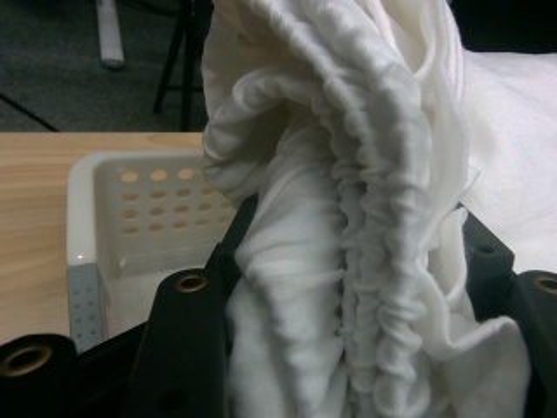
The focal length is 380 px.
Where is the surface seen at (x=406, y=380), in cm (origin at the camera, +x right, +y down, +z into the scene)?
(2.2, 2.9, 6.2)

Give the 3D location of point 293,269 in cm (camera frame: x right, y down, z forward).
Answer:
(0.3, 1.2, 7.4)

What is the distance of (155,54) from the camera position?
4.685 feet

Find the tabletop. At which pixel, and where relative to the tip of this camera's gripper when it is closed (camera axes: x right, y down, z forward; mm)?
[6, 209], offset (-194, -6, 145)

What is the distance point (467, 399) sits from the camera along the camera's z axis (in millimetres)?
58

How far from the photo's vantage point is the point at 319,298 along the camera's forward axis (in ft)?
0.237

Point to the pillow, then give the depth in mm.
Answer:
(354, 175), 73 mm

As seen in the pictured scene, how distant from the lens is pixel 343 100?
0.222ft

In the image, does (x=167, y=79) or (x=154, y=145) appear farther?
(x=167, y=79)

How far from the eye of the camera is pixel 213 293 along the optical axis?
0.238 feet

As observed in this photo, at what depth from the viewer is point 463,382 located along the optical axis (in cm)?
6.0

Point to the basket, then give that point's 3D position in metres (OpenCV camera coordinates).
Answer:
(120, 209), at (-0.090, 0.000, 0.226)

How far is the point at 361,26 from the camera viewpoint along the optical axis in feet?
0.214

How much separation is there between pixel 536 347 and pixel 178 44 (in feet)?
3.216

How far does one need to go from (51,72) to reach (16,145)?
3.688 ft

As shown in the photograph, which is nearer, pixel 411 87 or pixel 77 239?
pixel 411 87

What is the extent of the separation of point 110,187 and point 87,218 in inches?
1.56

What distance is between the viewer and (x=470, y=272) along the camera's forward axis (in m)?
0.072

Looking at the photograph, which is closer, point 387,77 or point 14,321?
point 387,77

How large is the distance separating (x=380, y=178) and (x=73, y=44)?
5.091ft
